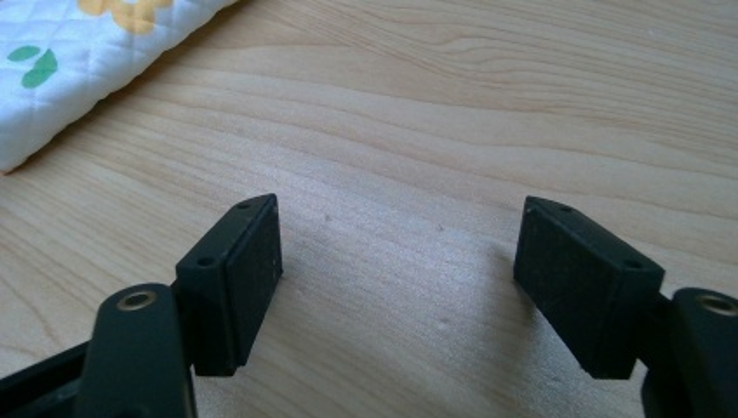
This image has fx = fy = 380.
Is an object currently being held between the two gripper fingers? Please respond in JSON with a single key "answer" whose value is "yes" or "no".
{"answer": "no"}

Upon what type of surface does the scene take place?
A light wood-grain surface

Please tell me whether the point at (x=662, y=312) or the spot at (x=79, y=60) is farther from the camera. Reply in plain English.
The more distant is the spot at (x=79, y=60).

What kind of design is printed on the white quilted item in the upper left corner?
Yellow flower and green leaves

